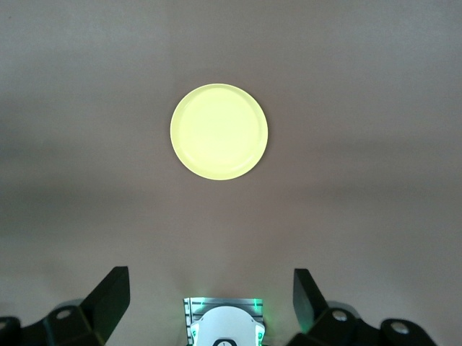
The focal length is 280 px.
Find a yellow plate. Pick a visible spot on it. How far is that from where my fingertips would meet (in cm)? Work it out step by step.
Where the fingertips would meet: pixel (214, 275), depth ≈ 16.4 cm
Yellow plate: pixel (219, 126), depth ≈ 54.1 cm
Ahead = object depth - fingertip depth = 54.1 - 16.4 = 37.7 cm
Right of the fingertips ≈ -1.6 cm
Down from the fingertips ≈ -15.2 cm
Distance = sqrt(ahead^2 + right^2 + down^2) = sqrt(37.7^2 + (-1.6)^2 + (-15.2)^2) = 40.7 cm
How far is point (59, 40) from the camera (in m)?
0.500
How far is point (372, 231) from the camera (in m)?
0.608
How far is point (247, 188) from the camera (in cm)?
58.5
